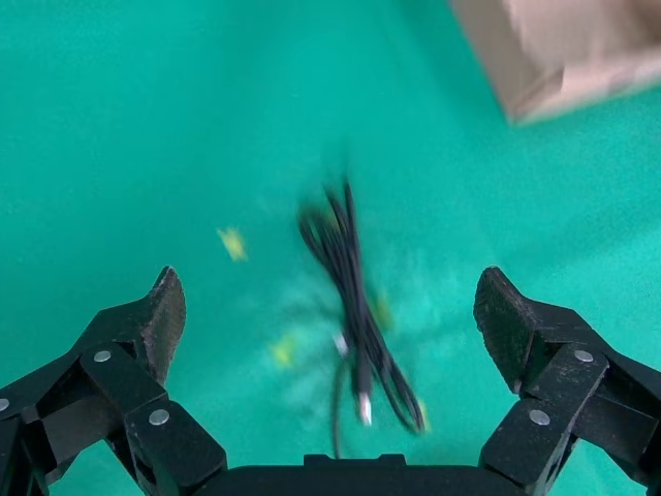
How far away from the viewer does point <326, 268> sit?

25.6cm

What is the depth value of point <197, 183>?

24.6cm

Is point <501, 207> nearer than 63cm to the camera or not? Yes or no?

Yes

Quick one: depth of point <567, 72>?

29.9cm

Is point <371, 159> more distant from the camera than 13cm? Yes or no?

Yes

